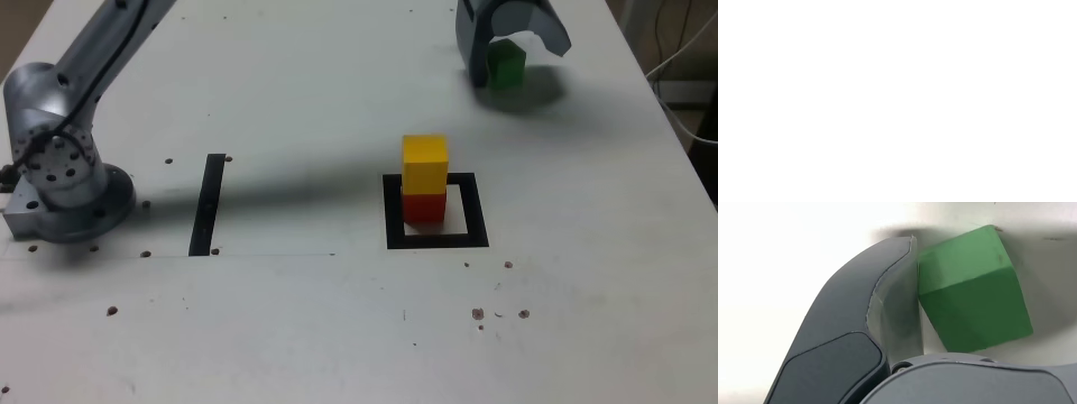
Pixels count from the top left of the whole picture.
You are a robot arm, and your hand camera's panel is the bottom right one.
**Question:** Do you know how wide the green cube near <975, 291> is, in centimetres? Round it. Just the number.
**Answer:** 4

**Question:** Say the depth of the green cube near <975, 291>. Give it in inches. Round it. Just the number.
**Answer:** 5

